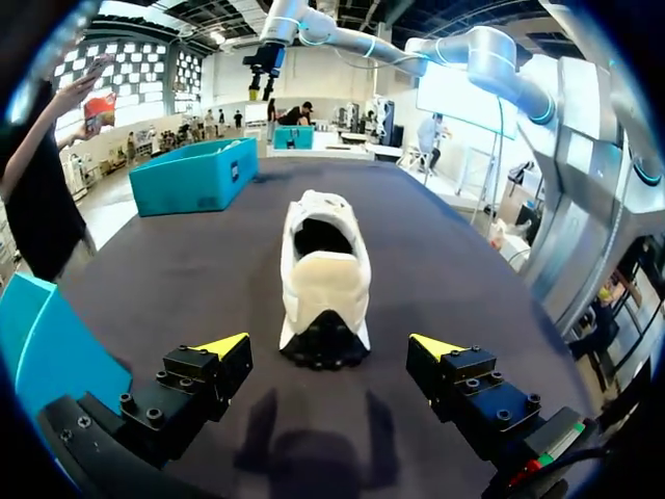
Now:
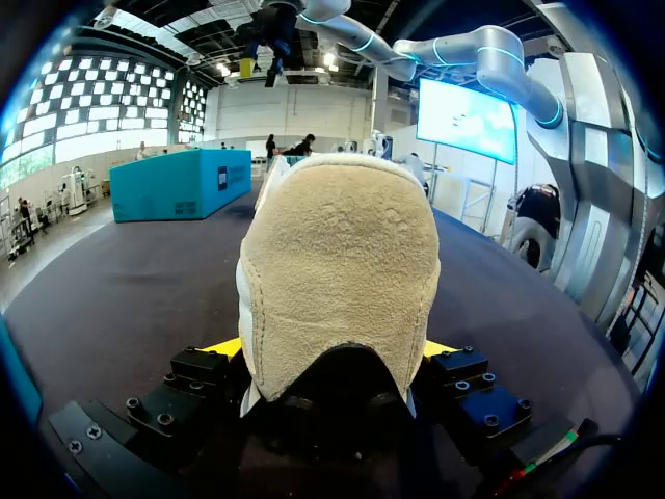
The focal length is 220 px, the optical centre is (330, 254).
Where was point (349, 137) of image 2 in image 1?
[351, 98]
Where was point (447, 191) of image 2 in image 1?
[448, 157]
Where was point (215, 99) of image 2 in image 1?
[211, 66]
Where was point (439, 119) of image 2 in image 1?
[438, 92]
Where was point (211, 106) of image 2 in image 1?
[207, 74]
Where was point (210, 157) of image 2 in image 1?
[224, 157]
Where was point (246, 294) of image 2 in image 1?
[289, 294]
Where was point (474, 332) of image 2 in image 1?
[418, 305]
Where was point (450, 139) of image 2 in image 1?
[450, 111]
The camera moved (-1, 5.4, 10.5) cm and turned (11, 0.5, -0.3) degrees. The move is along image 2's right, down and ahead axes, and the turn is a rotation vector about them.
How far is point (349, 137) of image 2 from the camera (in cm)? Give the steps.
In image 1: (351, 98)
Lens distortion: too large to triangulate
Depth by eye: about 589.3 cm
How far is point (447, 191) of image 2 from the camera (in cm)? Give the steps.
In image 1: (448, 157)
Lens distortion: too large to triangulate
Depth by eye: about 361.0 cm
